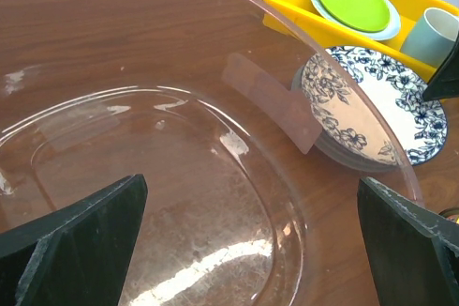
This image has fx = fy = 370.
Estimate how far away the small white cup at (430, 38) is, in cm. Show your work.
Physical size ~ 9.4 cm
Edges: (420, 60), (444, 11)
Size in the image = sqrt((444 - 420)**2 + (60 - 11)**2) = 55 px
Depth = focal length * physical size / size in the image = 370 * 9.4 / 55 = 63.2 cm
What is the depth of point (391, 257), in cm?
10.9
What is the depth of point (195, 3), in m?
0.39
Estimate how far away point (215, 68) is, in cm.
44.3
